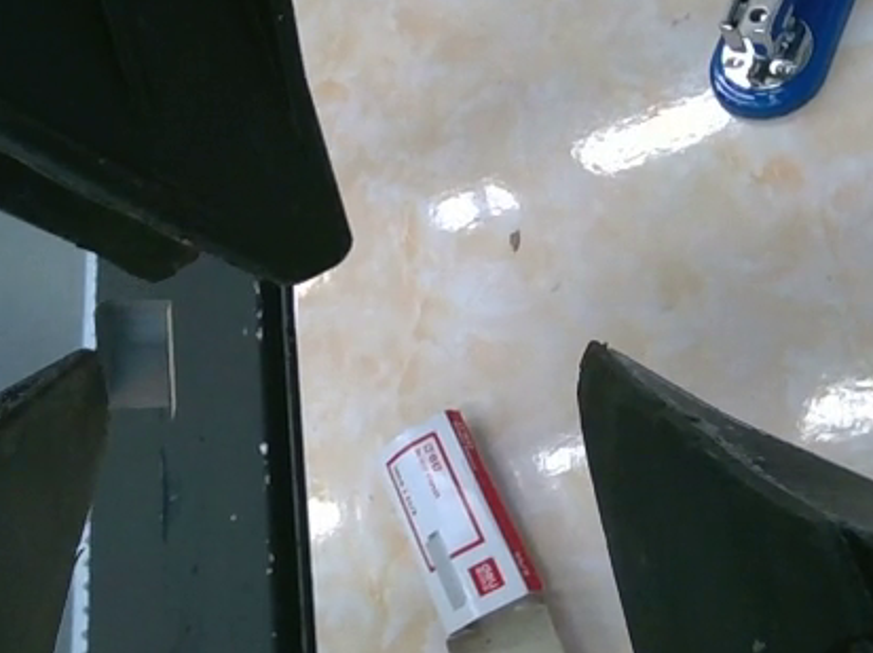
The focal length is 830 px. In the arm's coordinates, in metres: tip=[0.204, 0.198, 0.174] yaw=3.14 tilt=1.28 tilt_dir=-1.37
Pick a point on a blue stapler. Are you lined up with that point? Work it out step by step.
Blue stapler: at (785, 17)
Going straight down, the gripper lands at: (620, 459)
Error right in the image ≈ 0.076 m
Error up in the image ≈ 0.131 m
Image right, in the arm's axes = (cos(yaw), sin(yaw)) = (cos(3.14), sin(3.14)) = (-1.000, 0.002)
Image up, in the arm's axes = (-sin(yaw), cos(yaw)) = (-0.002, -1.000)
Move = error right · image right + error up · image up = 0.076 · (-1.000, 0.002) + 0.131 · (-0.002, -1.000) = (-0.076, -0.131) m
Goal = tip + move = (0.204, 0.198) + (-0.076, -0.131) = (0.128, 0.067) m
Length of the move = √((-0.076)² + (-0.131)²) = 0.151 m
Lined up (within 0.02 m)? 0.151 ≥ 0.02, so no
